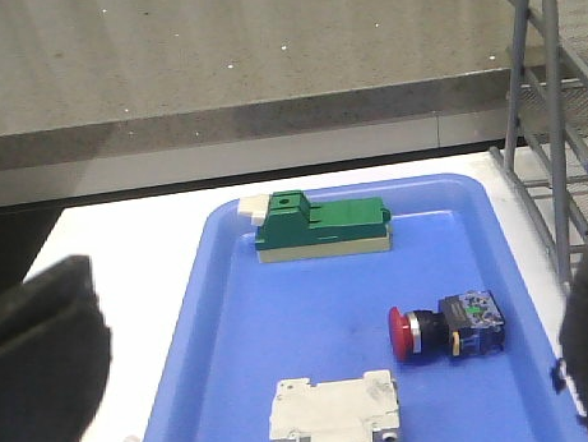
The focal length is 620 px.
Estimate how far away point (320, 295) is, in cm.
51.3
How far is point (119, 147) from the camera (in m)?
0.661
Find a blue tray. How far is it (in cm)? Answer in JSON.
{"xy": [490, 431], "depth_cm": 38.7}
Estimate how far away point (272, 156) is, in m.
0.676
